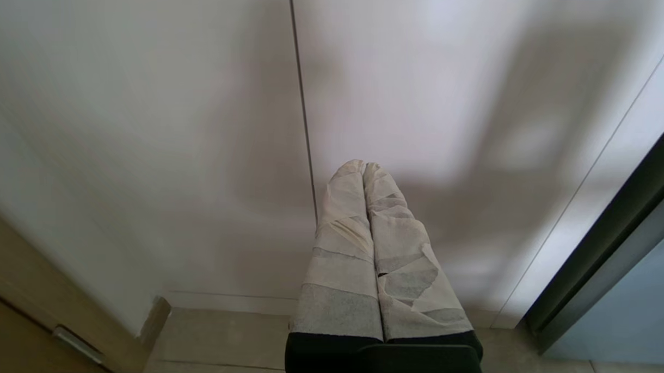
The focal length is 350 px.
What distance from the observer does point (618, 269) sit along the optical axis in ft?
2.116

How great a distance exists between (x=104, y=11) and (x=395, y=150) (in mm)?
419

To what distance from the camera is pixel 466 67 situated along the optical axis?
1.462 feet

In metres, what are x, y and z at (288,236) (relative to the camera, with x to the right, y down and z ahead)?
(-0.091, 0.105, 0.734)

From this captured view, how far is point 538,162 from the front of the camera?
21.71 inches

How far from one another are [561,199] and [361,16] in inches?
18.43

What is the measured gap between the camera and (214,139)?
55.2 centimetres

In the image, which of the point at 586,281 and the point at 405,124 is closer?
the point at 405,124

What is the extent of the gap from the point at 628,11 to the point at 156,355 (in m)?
1.249

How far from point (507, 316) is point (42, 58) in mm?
1115

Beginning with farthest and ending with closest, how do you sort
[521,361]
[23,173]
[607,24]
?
[521,361], [23,173], [607,24]

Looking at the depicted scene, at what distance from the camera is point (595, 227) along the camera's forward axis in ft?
2.237

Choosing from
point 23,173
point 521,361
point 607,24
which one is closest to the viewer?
point 607,24

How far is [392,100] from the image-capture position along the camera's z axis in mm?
487

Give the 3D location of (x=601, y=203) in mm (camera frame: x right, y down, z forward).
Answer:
(470, 29, 610)

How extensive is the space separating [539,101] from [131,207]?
721mm

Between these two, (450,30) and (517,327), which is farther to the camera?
(517,327)

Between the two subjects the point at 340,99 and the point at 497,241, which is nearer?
the point at 340,99

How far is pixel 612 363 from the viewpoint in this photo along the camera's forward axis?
908mm

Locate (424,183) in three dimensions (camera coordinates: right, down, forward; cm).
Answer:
(15.7, -0.5, 59.8)

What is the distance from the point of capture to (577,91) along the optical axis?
46.2 cm

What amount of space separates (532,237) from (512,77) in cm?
37.3

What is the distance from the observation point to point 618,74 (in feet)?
1.459
